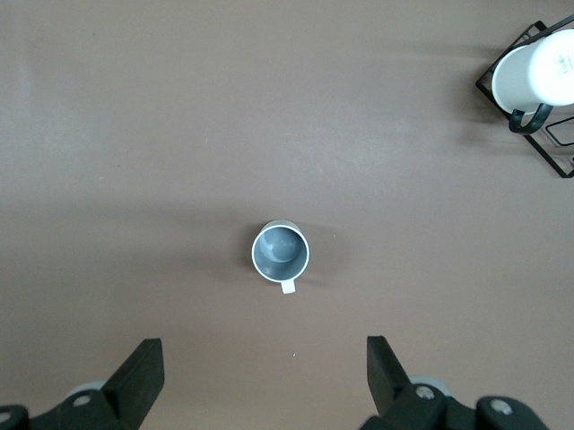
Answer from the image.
aligned with the cup at (280,251) within 0.03 m? Reply YES or NO.
NO

How far forward of the tool tip is the cup at (280,251), along the tool axis (meters)? Number only.
0.413

